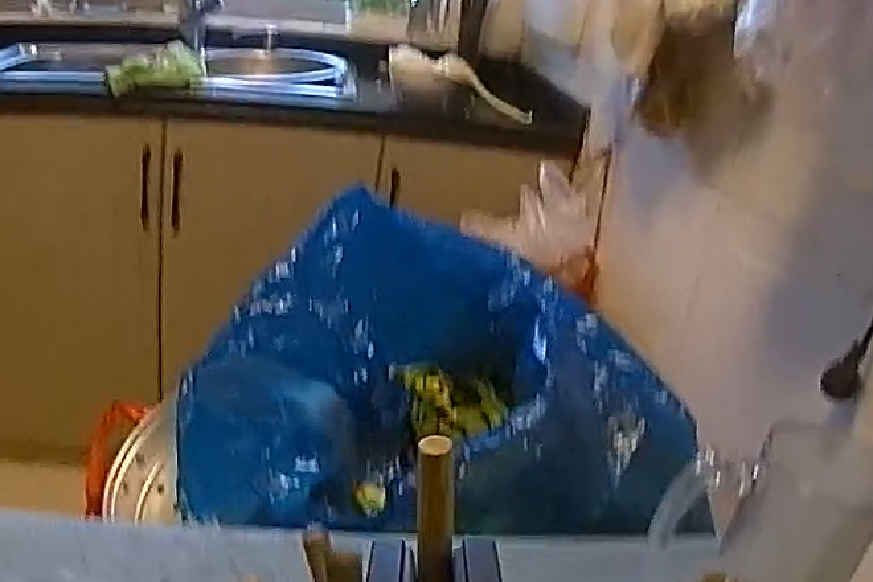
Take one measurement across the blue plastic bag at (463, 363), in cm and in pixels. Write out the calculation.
Real size ≈ 41.2 cm
Opposite edges: (205, 353), (653, 371)
Apparent size = √((653 − 205)² + (371 − 353)²) = 448 px
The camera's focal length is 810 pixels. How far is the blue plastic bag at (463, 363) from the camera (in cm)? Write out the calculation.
Distance from the camera = focal length × real size / apparent size = 810 × 41.2 / 448 = 74.5 cm
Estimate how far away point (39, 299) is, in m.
1.37
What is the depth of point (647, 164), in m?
1.11
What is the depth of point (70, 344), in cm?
142.7
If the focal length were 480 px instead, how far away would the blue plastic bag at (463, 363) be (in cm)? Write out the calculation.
Distance from the camera = focal length × real size / apparent size = 480 × 41.2 / 448 = 44.1 cm
